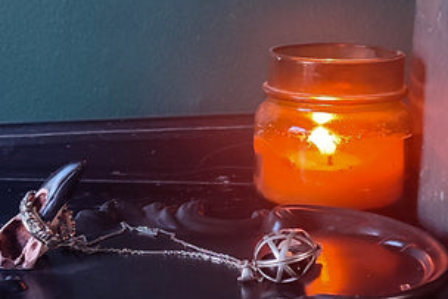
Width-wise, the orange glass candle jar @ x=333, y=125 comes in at 7.7 centimeters.
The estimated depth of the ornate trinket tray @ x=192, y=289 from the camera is 58.6 centimeters.
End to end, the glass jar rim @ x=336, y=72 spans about 6.9 centimeters.
